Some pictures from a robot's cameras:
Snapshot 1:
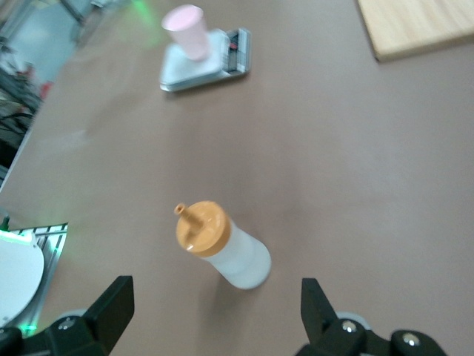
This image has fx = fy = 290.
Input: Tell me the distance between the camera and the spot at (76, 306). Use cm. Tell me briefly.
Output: That's 46.5 centimetres.
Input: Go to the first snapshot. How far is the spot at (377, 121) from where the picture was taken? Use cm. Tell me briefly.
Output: It's 45.2 centimetres away.
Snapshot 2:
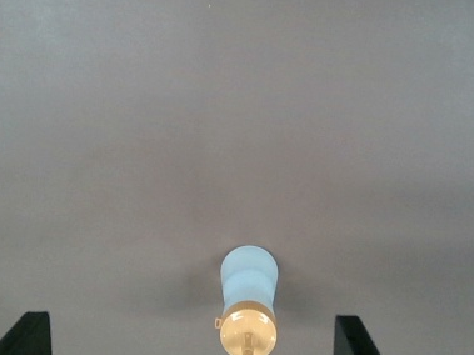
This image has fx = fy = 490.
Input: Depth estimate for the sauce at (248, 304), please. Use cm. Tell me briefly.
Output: Somewhere near 47.1 centimetres.
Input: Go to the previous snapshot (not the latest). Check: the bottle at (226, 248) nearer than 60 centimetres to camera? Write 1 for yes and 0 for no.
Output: 1
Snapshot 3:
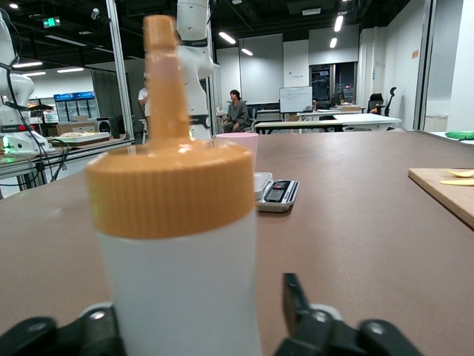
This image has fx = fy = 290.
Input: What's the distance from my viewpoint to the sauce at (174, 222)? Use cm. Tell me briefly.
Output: Approximately 8.5 centimetres.
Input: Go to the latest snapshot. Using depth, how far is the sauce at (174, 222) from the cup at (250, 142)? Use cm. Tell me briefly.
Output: About 42.5 centimetres apart.
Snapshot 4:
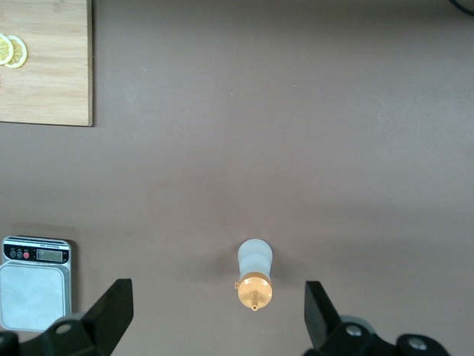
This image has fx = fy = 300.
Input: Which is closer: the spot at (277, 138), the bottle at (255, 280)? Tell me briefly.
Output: That's the bottle at (255, 280).
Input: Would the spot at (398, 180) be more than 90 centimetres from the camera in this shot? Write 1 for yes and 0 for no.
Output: 0
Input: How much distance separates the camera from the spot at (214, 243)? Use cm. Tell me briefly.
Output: Roughly 60.8 centimetres from the viewpoint.
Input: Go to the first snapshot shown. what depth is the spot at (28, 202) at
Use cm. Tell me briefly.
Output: I'd say 64.1 centimetres.
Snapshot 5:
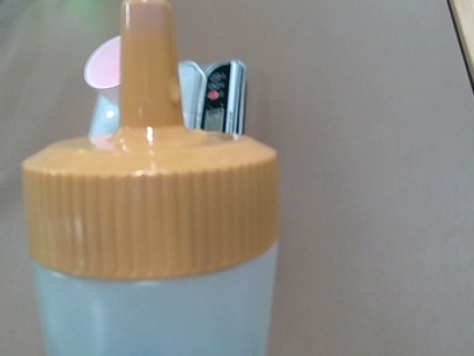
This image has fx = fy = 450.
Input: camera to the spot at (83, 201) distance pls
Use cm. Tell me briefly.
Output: Roughly 7.7 centimetres from the viewpoint.
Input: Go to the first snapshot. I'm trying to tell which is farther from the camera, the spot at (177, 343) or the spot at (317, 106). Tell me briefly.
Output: The more distant is the spot at (317, 106).
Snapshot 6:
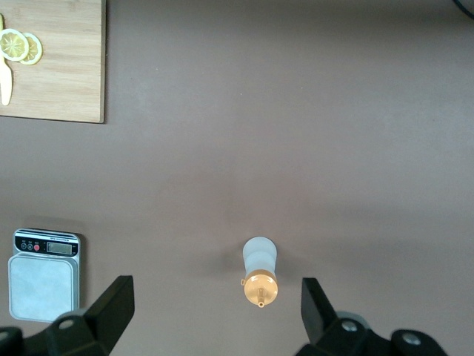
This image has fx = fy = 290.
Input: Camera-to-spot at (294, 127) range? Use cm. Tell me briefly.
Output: The camera is 56.5 centimetres from the spot at (294, 127).
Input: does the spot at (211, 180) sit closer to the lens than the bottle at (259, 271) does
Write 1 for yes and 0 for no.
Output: 0
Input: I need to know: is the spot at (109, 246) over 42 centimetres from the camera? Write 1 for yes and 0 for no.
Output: 1
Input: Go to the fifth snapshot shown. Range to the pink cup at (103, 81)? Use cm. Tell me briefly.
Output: 46.4 centimetres.
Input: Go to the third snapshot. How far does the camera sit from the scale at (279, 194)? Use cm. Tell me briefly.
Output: About 49.6 centimetres from the camera.
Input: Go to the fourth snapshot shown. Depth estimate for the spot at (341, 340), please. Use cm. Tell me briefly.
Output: Depth: 9.9 centimetres.
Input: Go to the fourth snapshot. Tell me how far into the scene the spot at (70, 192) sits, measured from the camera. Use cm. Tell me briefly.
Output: About 61.4 centimetres.
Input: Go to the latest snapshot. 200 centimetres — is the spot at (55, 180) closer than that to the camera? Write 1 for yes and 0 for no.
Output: 1
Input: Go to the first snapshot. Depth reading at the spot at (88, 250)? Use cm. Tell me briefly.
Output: I'd say 51.4 centimetres.
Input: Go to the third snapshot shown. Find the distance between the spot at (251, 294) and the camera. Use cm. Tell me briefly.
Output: The spot at (251, 294) sits about 11.2 centimetres away.
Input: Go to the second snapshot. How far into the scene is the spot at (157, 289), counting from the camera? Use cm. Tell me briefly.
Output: Estimated at 62.1 centimetres.
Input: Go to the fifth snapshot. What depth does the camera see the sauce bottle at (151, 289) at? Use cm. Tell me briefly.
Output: Roughly 8.0 centimetres.
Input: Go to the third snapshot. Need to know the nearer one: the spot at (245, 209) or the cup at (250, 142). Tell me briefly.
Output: Pretty sure it's the spot at (245, 209).
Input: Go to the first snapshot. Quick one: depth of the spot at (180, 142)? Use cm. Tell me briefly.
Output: About 57.4 centimetres.
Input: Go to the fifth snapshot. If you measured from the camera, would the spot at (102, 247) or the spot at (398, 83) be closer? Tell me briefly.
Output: The spot at (102, 247) is in front.
